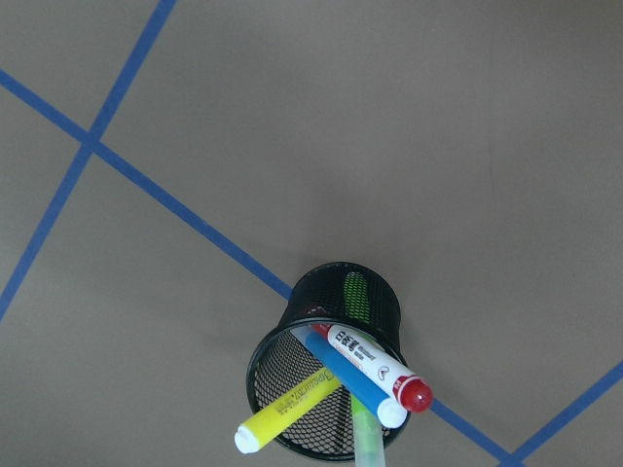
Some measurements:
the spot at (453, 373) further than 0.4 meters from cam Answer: No
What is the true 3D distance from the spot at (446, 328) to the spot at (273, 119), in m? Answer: 0.190 meters
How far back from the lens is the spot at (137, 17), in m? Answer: 0.298 meters
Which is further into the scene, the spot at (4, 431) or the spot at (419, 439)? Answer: The spot at (4, 431)
